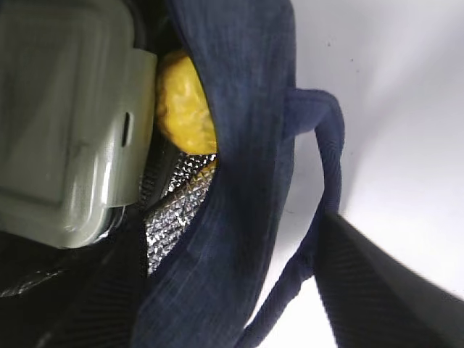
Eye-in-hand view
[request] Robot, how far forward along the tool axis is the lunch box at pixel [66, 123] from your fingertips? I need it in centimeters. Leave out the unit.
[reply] 8.2
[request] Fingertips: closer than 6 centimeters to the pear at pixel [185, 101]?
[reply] No
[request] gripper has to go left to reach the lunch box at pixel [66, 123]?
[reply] Yes
